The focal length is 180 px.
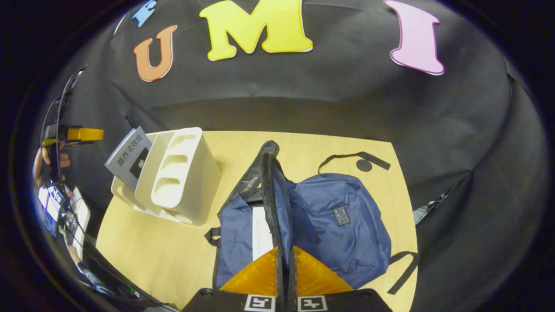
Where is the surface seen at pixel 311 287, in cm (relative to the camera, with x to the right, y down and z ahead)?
(1.8, 8.3, 6.9)

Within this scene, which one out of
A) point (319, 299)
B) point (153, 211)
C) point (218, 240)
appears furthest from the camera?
point (153, 211)

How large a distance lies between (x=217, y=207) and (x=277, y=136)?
368 mm

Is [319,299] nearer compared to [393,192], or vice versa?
[319,299]

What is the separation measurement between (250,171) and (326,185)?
0.812 feet

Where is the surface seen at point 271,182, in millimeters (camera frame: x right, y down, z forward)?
(-6, 28, 158)

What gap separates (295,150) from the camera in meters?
0.59

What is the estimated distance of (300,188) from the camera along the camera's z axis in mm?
398

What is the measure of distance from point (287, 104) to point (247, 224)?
429mm

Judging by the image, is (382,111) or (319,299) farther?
(382,111)

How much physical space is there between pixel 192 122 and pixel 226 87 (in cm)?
28.5

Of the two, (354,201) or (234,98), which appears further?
(234,98)

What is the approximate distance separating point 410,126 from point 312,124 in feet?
1.17

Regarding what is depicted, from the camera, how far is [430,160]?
47.2cm

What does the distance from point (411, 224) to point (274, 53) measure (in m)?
0.68

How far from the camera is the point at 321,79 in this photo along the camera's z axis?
1.497 ft

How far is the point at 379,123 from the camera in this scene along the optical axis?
0.51 meters

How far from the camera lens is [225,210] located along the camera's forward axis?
40.7cm

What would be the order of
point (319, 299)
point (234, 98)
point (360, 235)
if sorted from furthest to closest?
point (234, 98), point (360, 235), point (319, 299)

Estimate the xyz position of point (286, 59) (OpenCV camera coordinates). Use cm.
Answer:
(2.1, -32.9, 44.3)

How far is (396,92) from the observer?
0.39 m

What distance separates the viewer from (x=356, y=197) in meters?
0.36

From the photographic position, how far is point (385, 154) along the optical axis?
1.745ft
